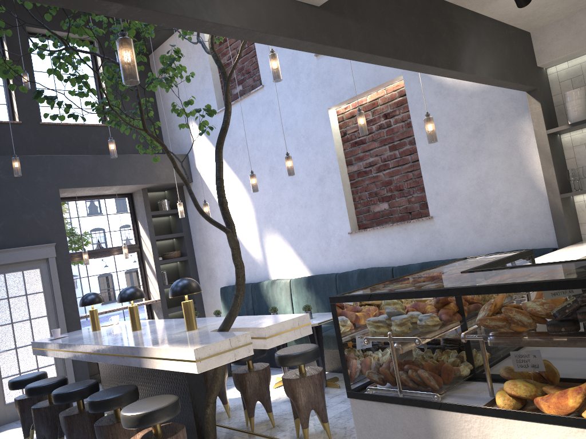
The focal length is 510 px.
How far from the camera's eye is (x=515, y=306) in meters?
1.65

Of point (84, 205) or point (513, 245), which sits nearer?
point (513, 245)

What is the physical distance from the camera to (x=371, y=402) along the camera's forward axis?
214cm

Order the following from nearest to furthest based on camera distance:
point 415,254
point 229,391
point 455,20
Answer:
point 455,20
point 415,254
point 229,391

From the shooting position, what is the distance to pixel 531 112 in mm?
4330

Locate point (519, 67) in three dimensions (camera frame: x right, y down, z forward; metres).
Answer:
(1.82, -1.26, 4.09)

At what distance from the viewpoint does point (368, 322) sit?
6.92 feet

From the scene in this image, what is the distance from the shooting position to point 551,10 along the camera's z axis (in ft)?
12.9

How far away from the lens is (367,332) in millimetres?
2116

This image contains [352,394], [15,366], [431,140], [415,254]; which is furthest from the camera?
[15,366]

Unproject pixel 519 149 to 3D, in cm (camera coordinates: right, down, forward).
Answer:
(211, -70, 473)

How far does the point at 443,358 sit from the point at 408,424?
1.14 ft

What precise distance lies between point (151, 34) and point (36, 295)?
4.21 metres

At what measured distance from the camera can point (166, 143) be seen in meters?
9.39

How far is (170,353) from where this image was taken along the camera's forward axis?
3284 mm

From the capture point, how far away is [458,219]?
17.2ft

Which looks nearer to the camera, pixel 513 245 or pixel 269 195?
pixel 513 245

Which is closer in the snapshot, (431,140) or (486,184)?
(431,140)

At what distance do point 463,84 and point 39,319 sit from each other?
609 cm

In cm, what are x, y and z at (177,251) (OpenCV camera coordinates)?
(-211, 49, 922)

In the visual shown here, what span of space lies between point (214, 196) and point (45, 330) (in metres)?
3.19

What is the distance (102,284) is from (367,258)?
15.0ft

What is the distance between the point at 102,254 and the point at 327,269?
13.0 ft
